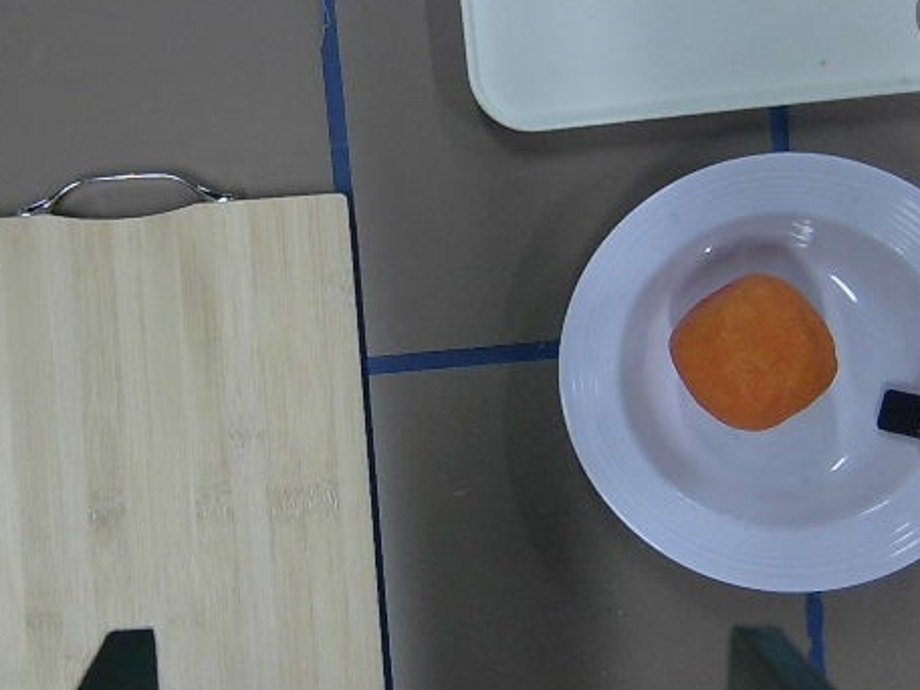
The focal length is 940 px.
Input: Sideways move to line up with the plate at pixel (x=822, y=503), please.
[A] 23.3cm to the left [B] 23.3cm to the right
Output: B
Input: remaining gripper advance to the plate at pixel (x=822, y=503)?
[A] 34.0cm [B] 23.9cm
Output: A
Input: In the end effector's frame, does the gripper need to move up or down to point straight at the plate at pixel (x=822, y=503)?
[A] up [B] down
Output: B
